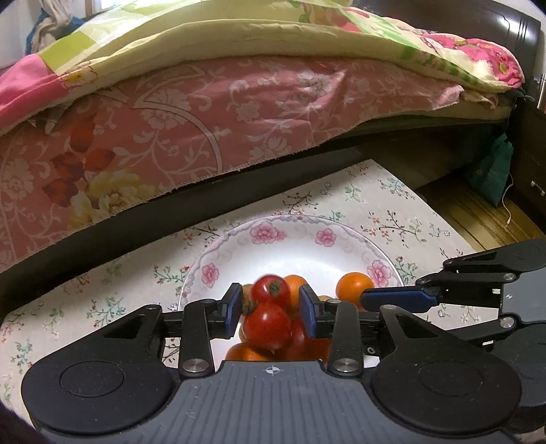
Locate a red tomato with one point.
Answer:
[268, 322]

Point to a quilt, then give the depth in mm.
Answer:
(239, 31), 184 mm

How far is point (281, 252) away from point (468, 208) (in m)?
0.892

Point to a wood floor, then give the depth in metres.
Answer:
[477,211], 0.737 metres

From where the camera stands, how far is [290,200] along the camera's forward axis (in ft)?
0.965

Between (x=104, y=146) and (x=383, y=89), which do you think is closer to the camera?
(x=104, y=146)

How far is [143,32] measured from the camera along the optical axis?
0.150m

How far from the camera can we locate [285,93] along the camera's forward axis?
0.756 ft

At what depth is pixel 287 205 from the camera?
0.952 ft

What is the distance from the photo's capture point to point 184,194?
235mm

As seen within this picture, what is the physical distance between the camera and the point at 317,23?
367mm

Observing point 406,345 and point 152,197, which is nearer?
point 406,345

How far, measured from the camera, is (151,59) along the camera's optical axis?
6.41 inches

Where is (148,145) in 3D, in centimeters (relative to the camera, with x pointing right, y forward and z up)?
(-10.7, 19.6, 7.4)

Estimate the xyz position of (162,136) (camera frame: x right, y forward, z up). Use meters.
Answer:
(-0.096, 0.199, 0.083)

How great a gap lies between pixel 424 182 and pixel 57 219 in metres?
0.659

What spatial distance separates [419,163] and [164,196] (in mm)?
478

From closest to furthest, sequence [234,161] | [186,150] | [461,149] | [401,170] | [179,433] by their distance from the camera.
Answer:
[179,433], [186,150], [234,161], [401,170], [461,149]

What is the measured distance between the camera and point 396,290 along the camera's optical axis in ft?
0.479

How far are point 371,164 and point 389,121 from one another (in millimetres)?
80

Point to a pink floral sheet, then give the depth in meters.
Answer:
(204, 113), 0.208 meters
